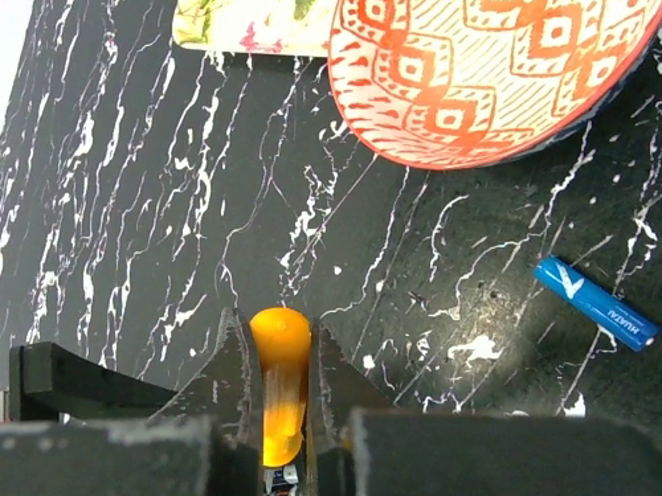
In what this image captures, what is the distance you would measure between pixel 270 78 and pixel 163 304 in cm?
16.9

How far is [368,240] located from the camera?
25.5cm

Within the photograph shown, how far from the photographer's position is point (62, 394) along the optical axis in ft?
0.69

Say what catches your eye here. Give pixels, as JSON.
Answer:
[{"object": "orange-handled screwdriver", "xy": [280, 384]}]

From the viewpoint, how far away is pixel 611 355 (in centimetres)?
18.4

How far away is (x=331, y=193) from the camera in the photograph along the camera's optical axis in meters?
0.27

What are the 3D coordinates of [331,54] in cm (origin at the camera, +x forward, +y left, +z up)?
(20.9, 0.0, 7.7)

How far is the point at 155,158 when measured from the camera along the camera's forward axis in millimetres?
385

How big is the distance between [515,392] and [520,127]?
3.97 inches

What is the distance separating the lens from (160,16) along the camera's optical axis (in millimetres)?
406

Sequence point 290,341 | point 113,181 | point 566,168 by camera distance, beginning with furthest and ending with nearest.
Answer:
point 113,181
point 566,168
point 290,341

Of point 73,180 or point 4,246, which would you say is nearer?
point 73,180

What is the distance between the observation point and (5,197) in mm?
580

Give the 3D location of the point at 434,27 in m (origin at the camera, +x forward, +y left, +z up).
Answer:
(0.225, -0.044, 0.094)

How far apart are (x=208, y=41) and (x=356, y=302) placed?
0.22m

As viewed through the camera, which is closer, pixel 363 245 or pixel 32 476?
pixel 32 476

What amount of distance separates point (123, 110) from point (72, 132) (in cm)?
9.7

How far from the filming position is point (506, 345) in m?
0.21
